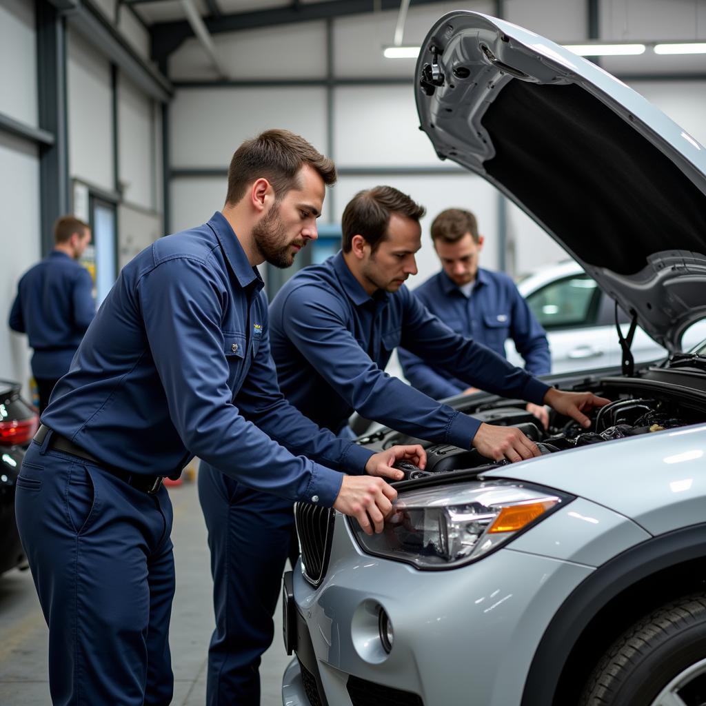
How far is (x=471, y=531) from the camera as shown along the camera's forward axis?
157 centimetres

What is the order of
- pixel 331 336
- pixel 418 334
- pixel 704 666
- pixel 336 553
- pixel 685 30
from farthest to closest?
1. pixel 685 30
2. pixel 418 334
3. pixel 331 336
4. pixel 336 553
5. pixel 704 666

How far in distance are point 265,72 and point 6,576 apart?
9.98 m

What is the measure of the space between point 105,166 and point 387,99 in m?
4.67

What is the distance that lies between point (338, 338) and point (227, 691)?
1.07m

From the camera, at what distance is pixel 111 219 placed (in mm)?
10539

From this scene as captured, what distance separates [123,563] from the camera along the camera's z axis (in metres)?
1.76

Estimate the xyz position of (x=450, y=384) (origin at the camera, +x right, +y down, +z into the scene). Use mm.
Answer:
(450, 145, 3783)

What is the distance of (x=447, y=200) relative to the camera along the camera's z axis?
41.5 feet

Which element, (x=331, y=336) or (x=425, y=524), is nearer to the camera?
(x=425, y=524)

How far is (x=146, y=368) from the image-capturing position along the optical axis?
5.81 ft

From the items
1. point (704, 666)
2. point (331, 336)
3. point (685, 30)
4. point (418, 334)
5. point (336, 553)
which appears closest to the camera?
point (704, 666)

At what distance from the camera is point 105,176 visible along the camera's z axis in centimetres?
1019

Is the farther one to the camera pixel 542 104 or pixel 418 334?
pixel 418 334

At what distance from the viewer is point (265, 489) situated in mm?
1711

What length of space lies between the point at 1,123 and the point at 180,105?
6178 millimetres

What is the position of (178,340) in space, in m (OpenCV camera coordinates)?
(-0.35, -0.03, 1.65)

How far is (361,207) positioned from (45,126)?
6371mm

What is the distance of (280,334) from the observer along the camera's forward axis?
2625 mm

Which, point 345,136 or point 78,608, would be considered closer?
point 78,608

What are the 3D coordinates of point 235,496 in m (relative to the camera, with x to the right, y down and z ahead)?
(-0.34, 0.42, 2.39)

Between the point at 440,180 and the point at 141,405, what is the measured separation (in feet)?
37.4

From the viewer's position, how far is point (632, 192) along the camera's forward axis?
2.26 m
